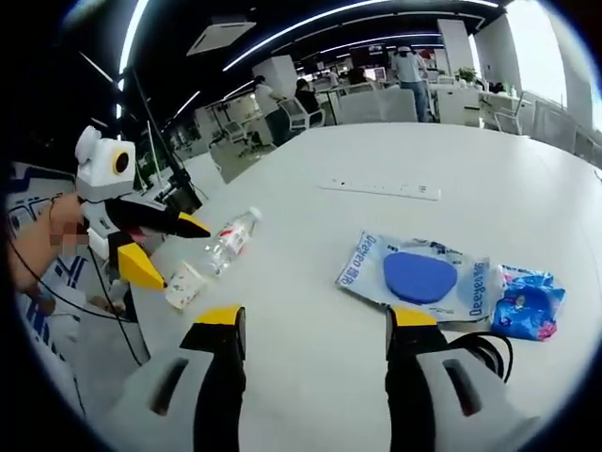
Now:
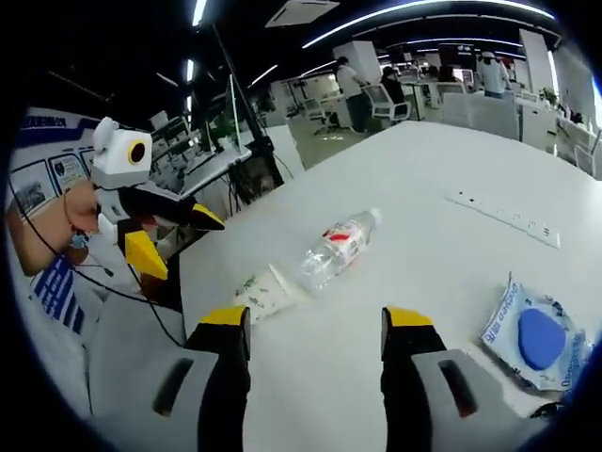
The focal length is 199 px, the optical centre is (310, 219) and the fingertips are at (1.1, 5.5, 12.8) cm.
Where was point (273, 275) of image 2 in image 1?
[186, 267]
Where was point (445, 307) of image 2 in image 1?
[310, 268]
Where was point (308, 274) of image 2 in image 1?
[210, 263]
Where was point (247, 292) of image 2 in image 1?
[172, 282]
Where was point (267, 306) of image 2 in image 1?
[185, 289]
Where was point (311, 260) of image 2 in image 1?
[209, 252]
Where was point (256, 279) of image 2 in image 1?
[176, 272]
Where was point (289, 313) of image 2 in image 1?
[203, 292]
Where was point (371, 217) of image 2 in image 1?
[252, 215]
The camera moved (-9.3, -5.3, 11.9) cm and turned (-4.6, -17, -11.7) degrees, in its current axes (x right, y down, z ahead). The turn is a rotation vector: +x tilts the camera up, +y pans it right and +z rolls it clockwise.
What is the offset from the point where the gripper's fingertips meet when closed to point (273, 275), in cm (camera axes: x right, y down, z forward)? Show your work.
In image 1: (186, 267)
Lens distortion: large, but it has little effect on this depth
With the camera's turn undone = (186, 267) rotated by (4.6, 17, 11.7) degrees = (253, 229)
Disparity in y = 229 - 275 = -46 px
Pixels from centre = 229 - 219 = 10 px
Depth = (focal length · move down - pixels from centre · move ahead) / disparity = (199 · (-5.3) - 10 · 11.9) / (-46) = (-1054.7 - 119) / (-46) = -1173.7 / (-46) = 25.5 cm
Right of the camera ≈ -5.0 cm
Down from the camera ≈ 7.5 cm
From the fingertips = (right, down, depth) - fingertips = (-5.0, 7.5, 25.5) - (1.1, 5.5, 12.8) = (-6.1, 2.0, 12.7) cm
Between the fingers? no
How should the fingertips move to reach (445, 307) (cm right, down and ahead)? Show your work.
In image 1: (310, 268)
Lens distortion: too large to triangulate
Estimated depth ≈ 19.3 cm
Right of the camera ≈ 17.2 cm
Down from the camera ≈ 11.3 cm
From the fingertips = (right, down, depth) - fingertips = (17.2, 11.3, 19.3) - (1.1, 5.5, 12.8) = (16.1, 5.8, 6.5) cm
Between the fingers? no
